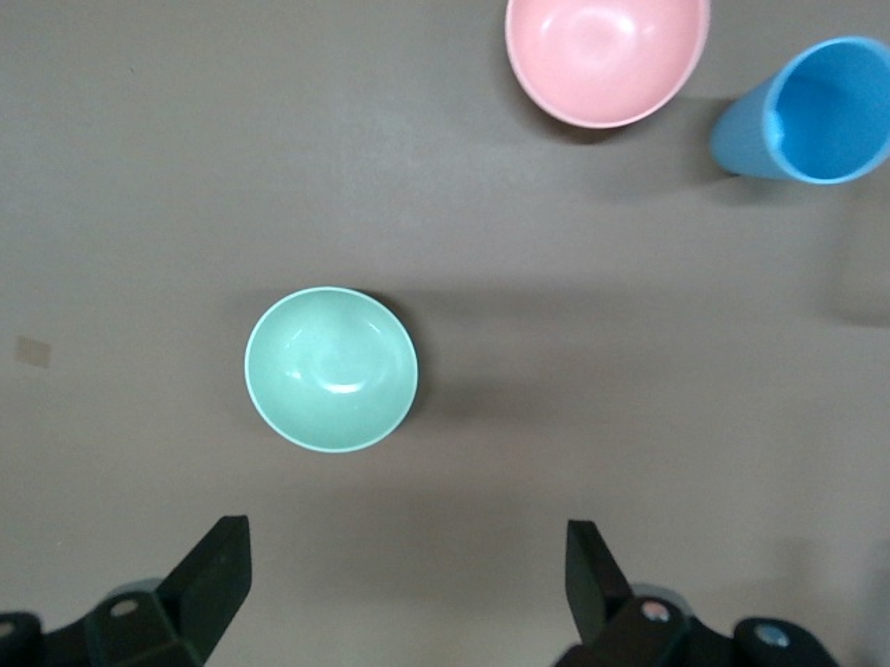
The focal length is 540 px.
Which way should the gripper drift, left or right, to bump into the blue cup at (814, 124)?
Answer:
right
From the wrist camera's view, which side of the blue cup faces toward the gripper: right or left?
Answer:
left
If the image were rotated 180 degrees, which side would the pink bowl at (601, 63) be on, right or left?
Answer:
left
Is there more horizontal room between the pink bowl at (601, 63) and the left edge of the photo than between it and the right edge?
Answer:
yes
